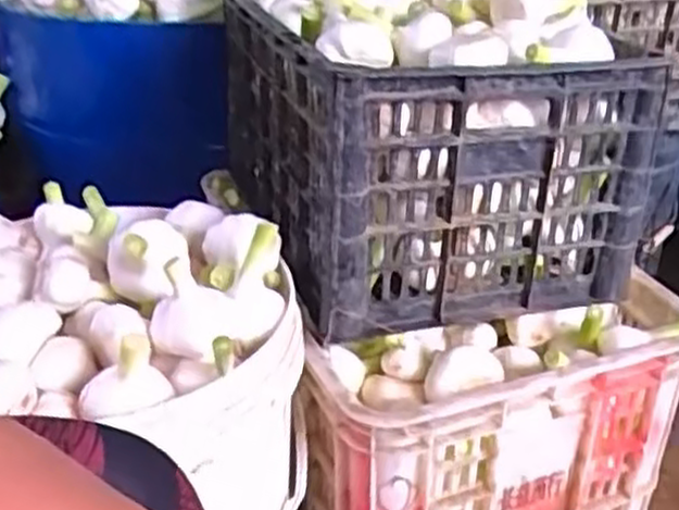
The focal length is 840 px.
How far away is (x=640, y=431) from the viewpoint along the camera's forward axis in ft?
2.52

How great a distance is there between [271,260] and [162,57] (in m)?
0.51

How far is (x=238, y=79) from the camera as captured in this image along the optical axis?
96.2 cm

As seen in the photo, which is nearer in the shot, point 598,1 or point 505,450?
point 505,450

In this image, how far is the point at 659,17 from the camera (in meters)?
1.02

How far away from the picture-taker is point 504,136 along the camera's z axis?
0.67 m

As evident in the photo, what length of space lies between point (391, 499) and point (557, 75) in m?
0.37

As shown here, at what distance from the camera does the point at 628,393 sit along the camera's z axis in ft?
2.41

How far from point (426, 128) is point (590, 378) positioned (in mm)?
252

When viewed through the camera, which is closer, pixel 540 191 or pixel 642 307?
pixel 540 191

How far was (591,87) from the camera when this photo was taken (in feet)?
2.21

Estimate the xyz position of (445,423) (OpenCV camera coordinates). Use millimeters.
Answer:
(85, 135, 660)

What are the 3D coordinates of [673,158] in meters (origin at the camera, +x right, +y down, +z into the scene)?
(0.462, -0.134, 1.145)

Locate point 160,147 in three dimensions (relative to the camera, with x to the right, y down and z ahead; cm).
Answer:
(-22.8, -13.7, 109.2)

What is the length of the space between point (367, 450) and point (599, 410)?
227 mm

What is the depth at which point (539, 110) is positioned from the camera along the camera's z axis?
0.69 m

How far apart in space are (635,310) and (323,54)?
0.42 meters

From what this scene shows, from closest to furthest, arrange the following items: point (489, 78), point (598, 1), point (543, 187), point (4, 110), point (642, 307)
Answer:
point (489, 78) < point (543, 187) < point (642, 307) < point (598, 1) < point (4, 110)

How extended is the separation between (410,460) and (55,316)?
294 millimetres

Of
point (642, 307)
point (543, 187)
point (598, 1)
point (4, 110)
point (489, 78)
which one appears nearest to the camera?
point (489, 78)

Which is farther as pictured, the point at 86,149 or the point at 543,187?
the point at 86,149

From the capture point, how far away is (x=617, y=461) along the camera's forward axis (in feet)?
2.56

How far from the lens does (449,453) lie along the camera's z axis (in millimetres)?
679
